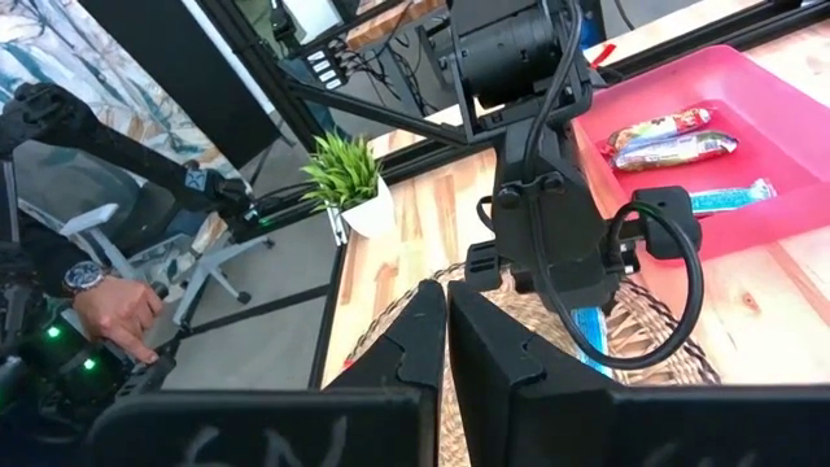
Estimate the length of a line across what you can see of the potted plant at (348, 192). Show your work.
True size ≈ 12.0 cm
Opposite edges: (348, 142), (348, 223)
Size in pixels = 223 − 142 = 81 px
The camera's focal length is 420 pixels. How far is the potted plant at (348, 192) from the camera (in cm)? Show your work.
Depth = focal length × true size ÷ size in pixels = 420 × 12.0 ÷ 81 = 62.2 cm
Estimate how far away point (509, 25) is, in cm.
25.6
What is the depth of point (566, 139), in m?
0.270
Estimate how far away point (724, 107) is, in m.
0.511
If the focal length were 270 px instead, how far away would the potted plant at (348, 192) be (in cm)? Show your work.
Depth = focal length × true size ÷ size in pixels = 270 × 12.0 ÷ 81 = 40.0 cm
